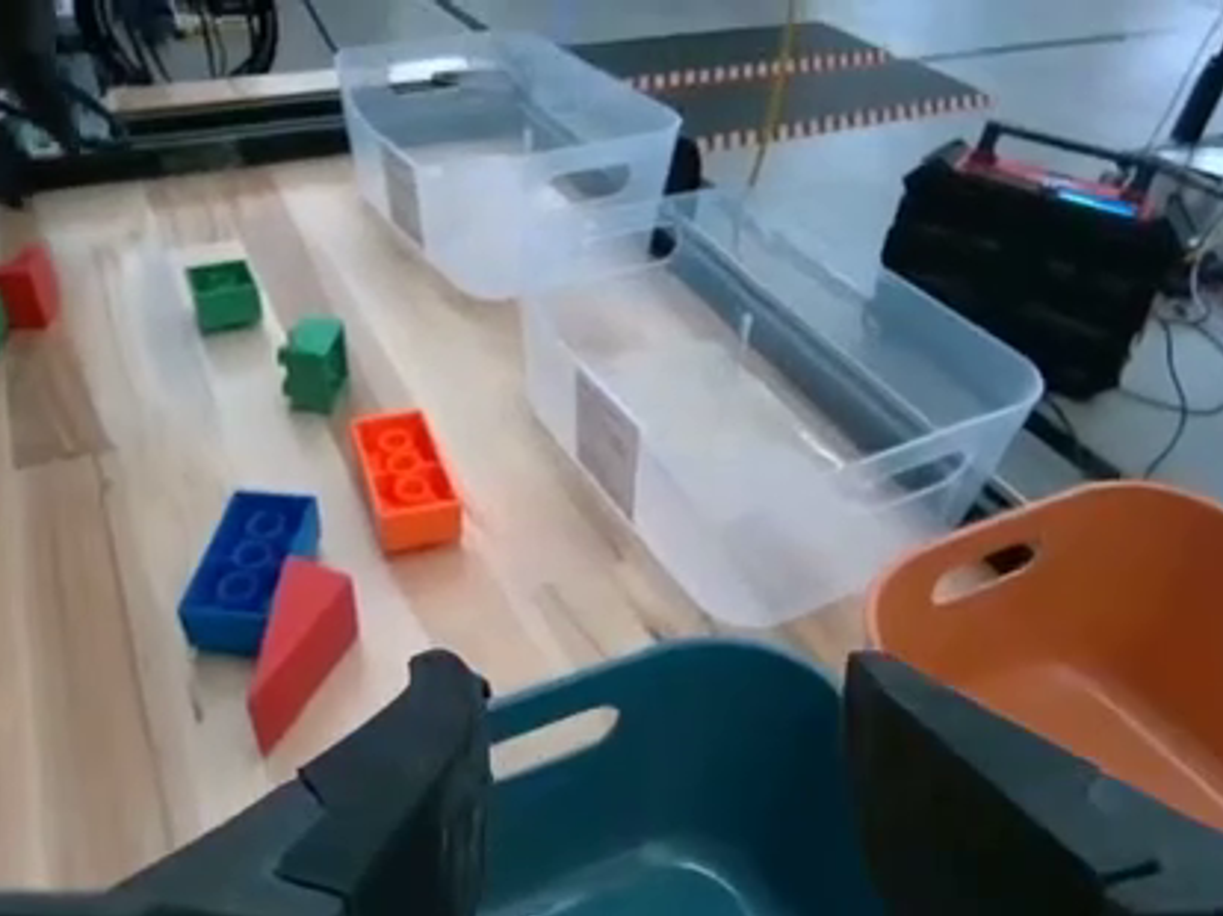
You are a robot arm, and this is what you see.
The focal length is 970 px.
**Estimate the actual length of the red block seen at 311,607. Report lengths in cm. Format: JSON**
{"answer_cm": 5.5}

